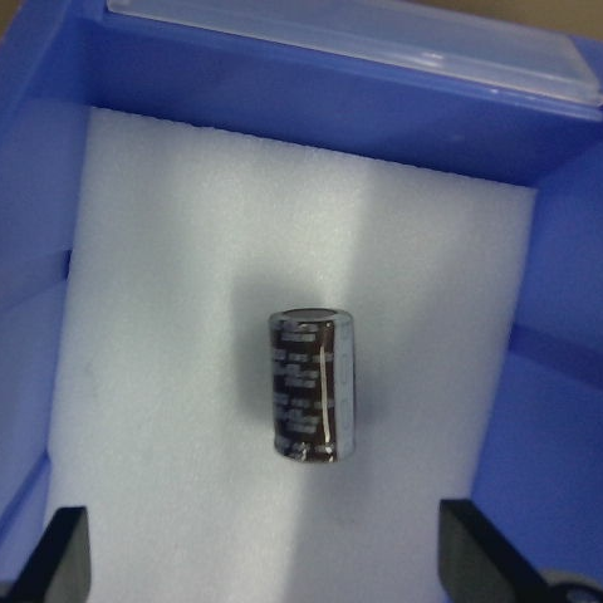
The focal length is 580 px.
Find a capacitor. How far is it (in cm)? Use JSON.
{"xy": [309, 338], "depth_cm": 21.4}
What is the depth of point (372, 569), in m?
0.253
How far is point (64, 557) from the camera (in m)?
0.123
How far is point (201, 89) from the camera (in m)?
0.202
